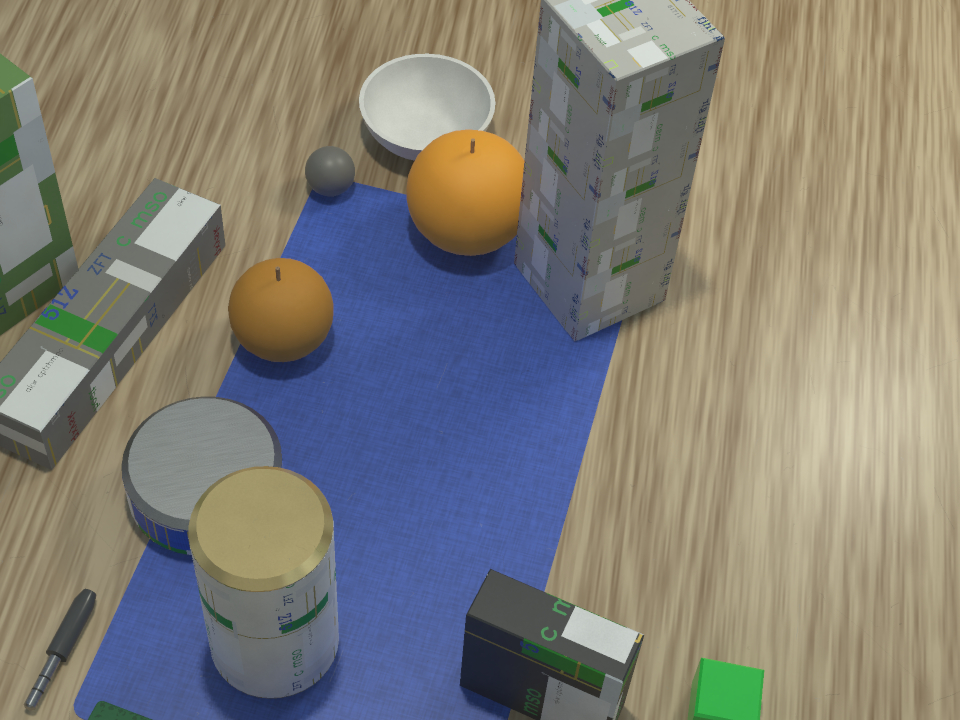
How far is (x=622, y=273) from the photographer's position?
0.92m

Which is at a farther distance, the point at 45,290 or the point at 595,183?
the point at 45,290

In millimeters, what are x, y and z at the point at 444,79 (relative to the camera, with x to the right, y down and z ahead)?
(-23, -185, 1057)

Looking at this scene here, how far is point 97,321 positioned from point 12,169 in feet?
0.32

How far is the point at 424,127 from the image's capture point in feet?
3.44

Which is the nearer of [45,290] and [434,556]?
[434,556]

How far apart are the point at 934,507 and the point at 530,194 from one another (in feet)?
0.95

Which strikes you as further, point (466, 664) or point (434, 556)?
point (434, 556)

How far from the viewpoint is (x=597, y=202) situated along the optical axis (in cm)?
85.4

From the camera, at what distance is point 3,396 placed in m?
0.86

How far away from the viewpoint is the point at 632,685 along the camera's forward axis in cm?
82.5

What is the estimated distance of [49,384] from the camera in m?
0.87

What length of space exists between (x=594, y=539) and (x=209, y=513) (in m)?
0.24

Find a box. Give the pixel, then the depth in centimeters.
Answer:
(104, 320), 89.8 centimeters

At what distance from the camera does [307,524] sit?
2.399 feet

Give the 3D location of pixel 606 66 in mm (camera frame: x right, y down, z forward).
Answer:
(62, -144, 787)

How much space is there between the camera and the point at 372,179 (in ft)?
3.36

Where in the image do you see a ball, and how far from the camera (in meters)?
(330, 171), 0.989 meters

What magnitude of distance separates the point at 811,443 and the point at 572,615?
0.756 ft
